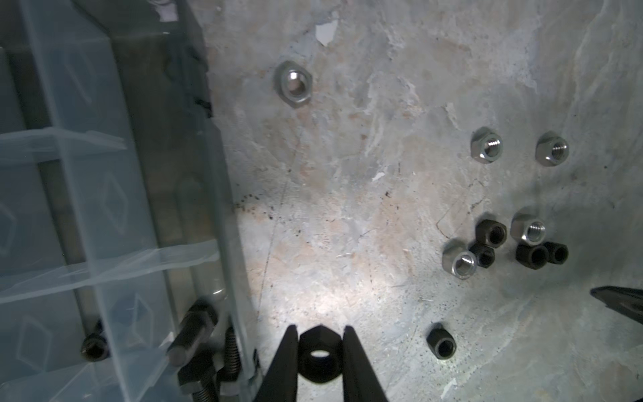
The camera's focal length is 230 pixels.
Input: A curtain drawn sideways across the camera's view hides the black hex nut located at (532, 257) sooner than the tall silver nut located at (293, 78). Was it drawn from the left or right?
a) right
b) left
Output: a)
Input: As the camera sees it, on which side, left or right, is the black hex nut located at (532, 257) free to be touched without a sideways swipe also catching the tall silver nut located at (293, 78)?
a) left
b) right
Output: b)
